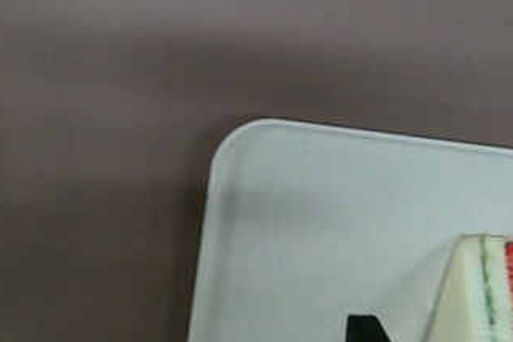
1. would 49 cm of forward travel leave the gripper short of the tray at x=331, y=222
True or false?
false
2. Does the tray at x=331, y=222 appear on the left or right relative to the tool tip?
right
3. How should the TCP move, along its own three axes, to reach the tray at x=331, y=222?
8.5 cm to the right, then 4.4 cm down, then 20.9 cm forward
